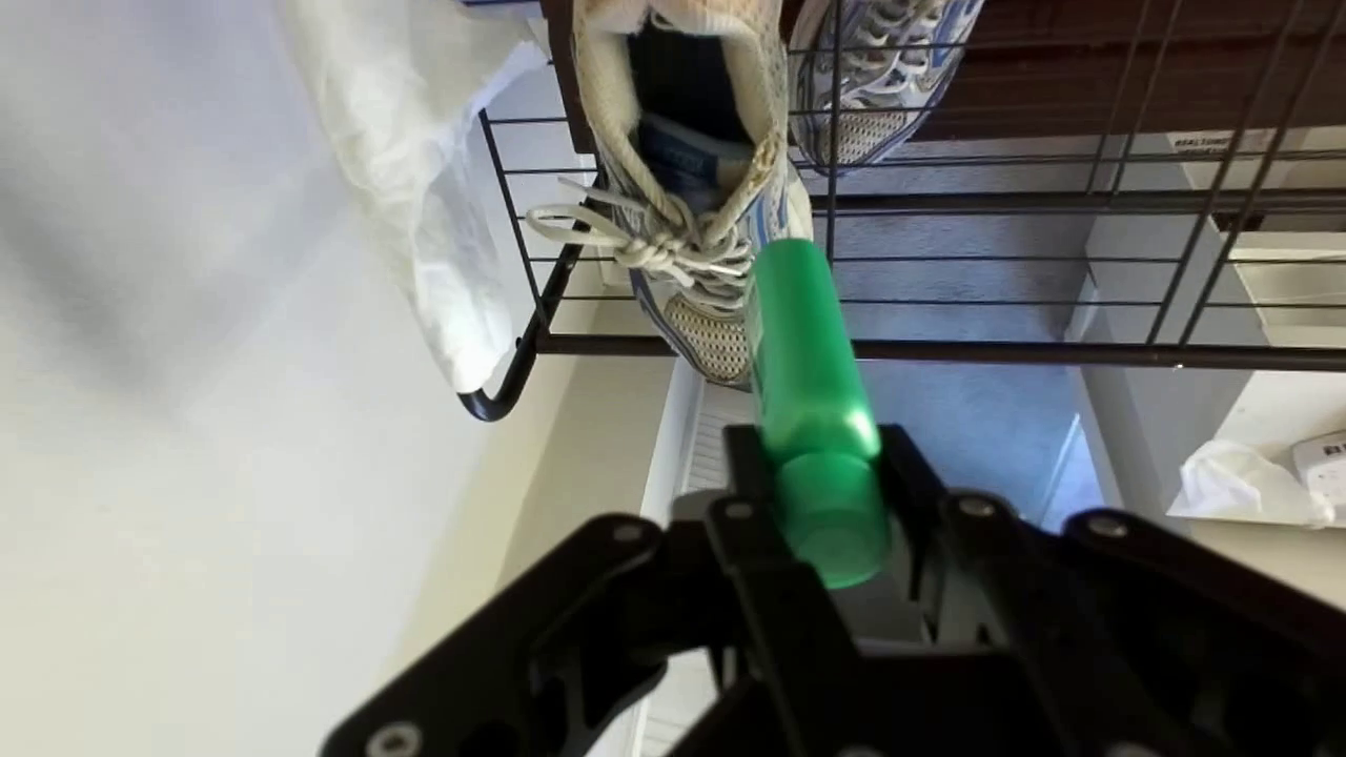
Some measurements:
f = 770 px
The green bottle has a width of 2.3 cm.
From the viewpoint of this photo, the green bottle is 17.1 cm away.
